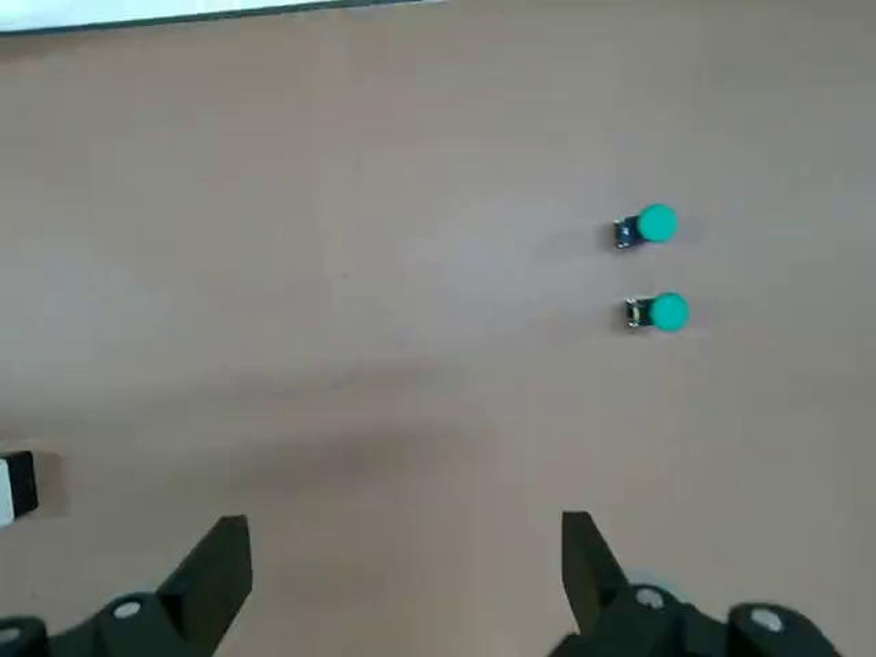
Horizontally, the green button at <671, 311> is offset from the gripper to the right.
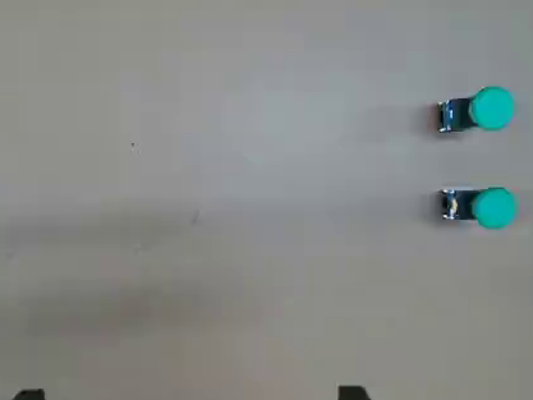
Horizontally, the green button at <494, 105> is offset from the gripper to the right.
